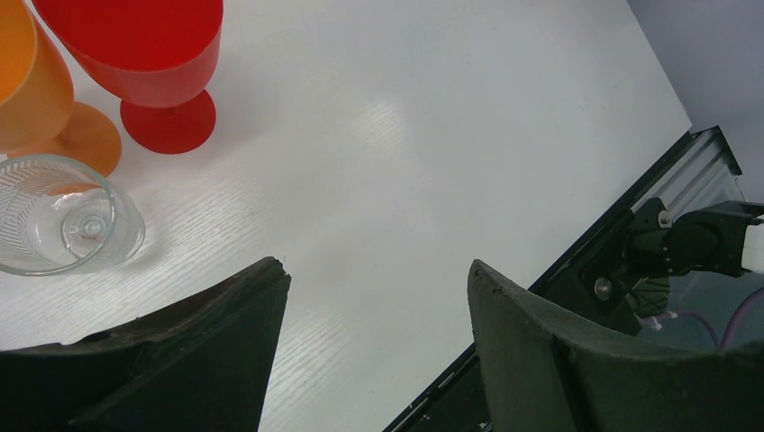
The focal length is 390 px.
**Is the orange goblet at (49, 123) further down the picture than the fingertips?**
No.

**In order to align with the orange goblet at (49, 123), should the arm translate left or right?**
It's left for the orange goblet at (49, 123).

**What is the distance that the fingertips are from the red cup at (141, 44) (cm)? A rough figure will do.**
Something like 17 cm.

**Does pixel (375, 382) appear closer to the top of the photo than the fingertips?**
No.

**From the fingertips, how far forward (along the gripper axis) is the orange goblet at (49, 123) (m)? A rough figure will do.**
0.09 m or so.

